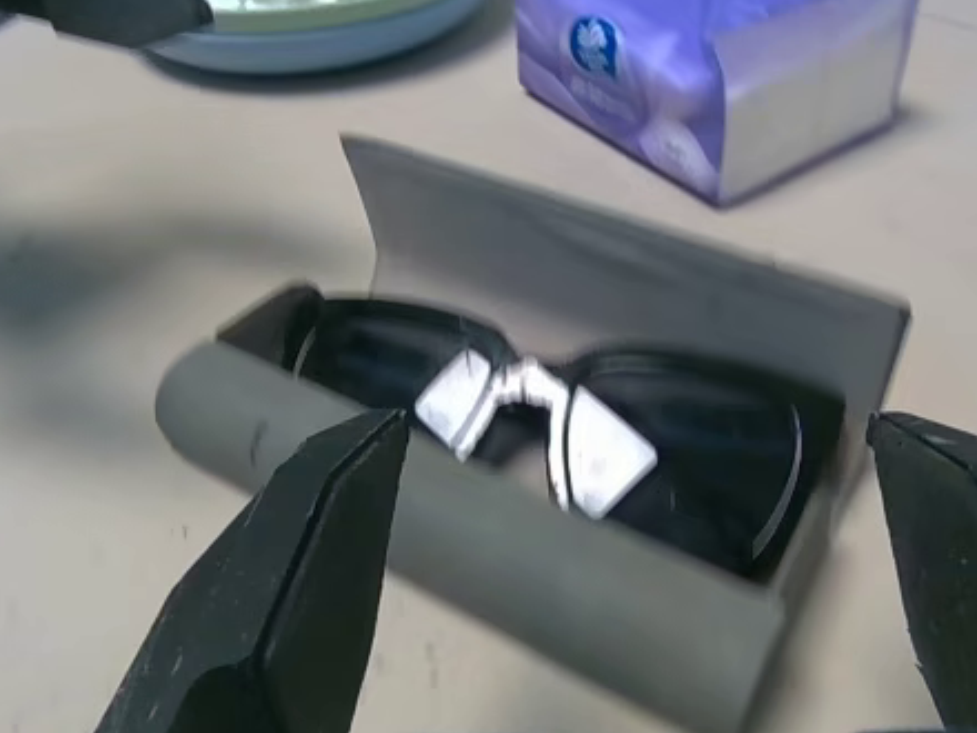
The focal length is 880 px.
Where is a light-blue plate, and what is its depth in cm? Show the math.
Location: (345, 45)
Opposite edges: (191, 66), (480, 6)
Size in the image = sqrt((480 - 191)**2 + (66 - 6)**2) = 295 px
Actual size ~ 13.1 cm
Depth = focal length * actual size / size in the image = 880 * 13.1 / 295 = 39.1 cm
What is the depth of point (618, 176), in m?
0.316
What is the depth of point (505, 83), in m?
0.376
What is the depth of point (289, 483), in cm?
10.0
